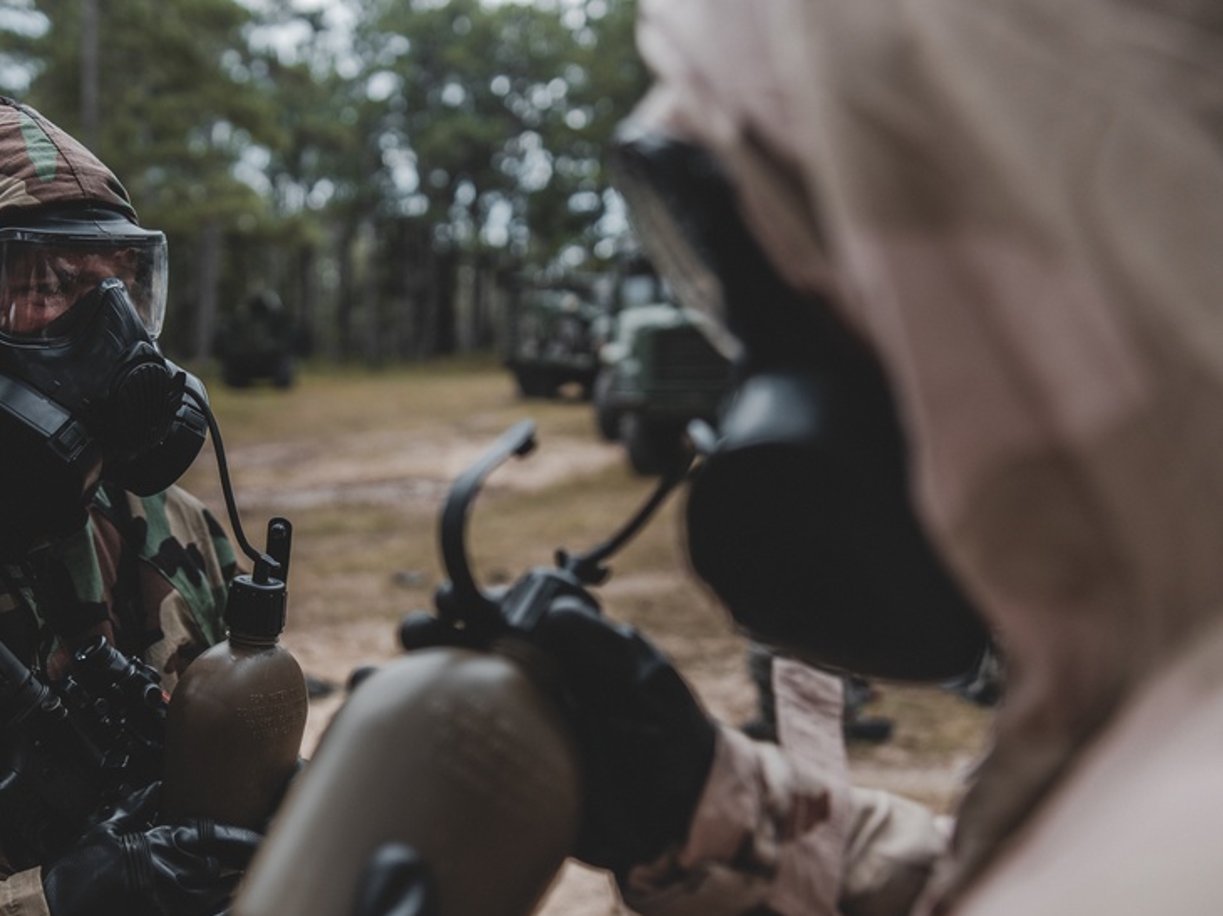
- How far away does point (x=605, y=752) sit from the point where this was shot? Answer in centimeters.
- Approx. 84.1 centimeters.
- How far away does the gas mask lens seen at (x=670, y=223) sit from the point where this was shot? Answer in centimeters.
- Approx. 77.2 centimeters.
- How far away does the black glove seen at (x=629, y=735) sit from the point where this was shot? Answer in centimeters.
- Approx. 83.8 centimeters.
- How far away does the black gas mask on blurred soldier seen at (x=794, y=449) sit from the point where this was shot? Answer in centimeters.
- Approx. 71.7 centimeters.
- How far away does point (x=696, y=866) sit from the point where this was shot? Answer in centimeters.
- Approx. 86.3 centimeters.
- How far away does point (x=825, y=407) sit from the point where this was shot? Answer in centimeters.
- Approx. 72.4 centimeters.
